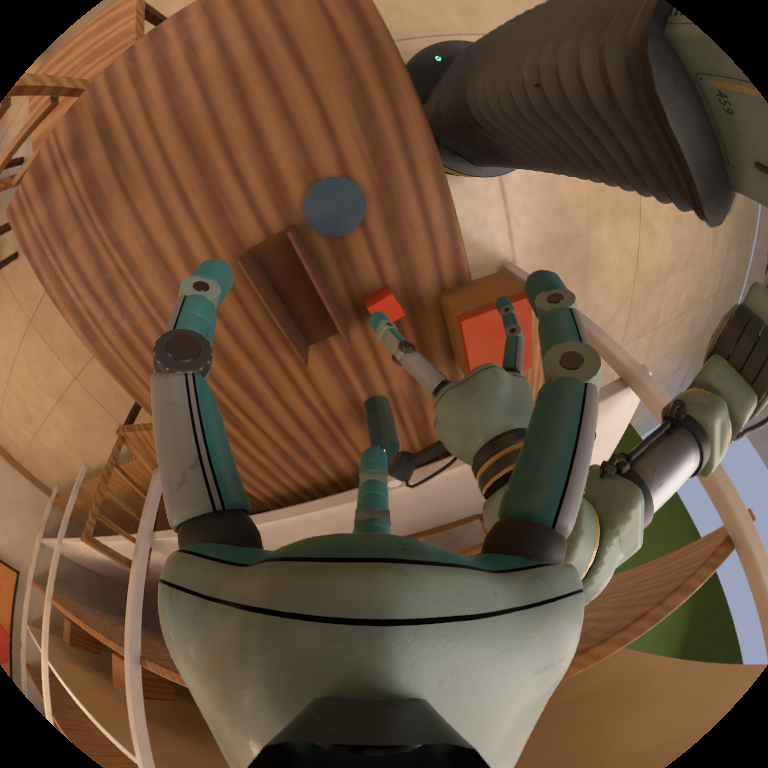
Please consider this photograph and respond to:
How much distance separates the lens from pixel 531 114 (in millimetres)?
269

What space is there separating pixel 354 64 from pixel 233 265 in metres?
0.387

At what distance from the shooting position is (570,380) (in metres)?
0.063

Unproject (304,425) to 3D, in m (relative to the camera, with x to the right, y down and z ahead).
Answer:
(-0.199, 0.104, 0.696)

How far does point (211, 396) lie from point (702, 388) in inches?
12.72

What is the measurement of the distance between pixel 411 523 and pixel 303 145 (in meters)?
1.064

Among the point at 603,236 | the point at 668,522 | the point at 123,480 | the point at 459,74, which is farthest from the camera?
the point at 668,522

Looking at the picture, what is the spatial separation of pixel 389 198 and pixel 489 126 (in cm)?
32.1

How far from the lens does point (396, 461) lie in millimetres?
254

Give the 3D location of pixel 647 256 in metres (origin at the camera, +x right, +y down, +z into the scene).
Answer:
(1.885, -0.912, 1.285)

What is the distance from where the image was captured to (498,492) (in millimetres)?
169

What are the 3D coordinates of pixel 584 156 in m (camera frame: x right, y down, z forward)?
(0.336, -0.381, 0.287)

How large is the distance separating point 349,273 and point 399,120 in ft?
0.910

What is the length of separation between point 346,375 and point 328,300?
8.24 inches

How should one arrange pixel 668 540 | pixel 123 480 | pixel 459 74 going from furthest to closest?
pixel 668 540, pixel 123 480, pixel 459 74

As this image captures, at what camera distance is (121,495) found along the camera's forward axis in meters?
1.597

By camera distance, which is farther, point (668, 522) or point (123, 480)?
point (668, 522)

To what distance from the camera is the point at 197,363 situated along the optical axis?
6.4cm

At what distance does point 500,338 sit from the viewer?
47.8 centimetres

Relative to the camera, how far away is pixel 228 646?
0.066 feet

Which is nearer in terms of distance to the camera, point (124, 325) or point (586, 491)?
point (586, 491)

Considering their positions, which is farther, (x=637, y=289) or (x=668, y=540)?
(x=668, y=540)

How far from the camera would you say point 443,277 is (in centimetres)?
50.1
